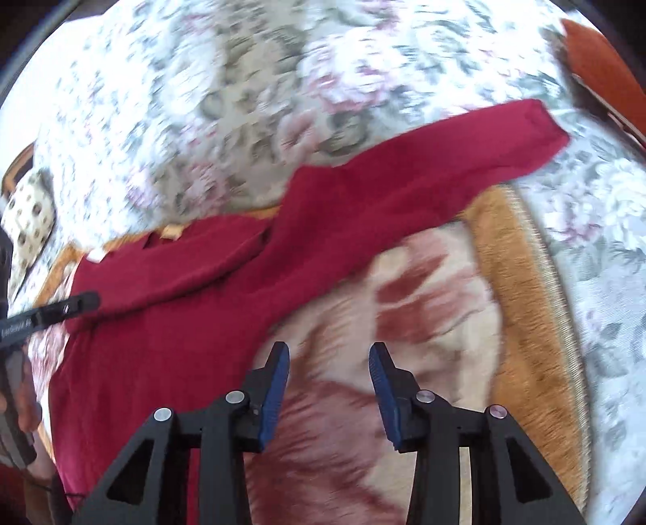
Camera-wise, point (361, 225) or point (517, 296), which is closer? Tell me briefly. Comparing point (361, 225) and point (517, 296), the smaller distance from the camera belongs to point (517, 296).
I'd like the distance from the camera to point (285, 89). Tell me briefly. The distance from the camera to point (285, 89) is 232 mm.
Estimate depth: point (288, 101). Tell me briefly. The estimated depth of point (288, 101) from the camera is 240 mm.
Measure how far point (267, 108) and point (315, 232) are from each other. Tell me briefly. As the crow flies, point (267, 108) to point (315, 232) is 187 mm.
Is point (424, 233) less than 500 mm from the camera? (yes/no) yes
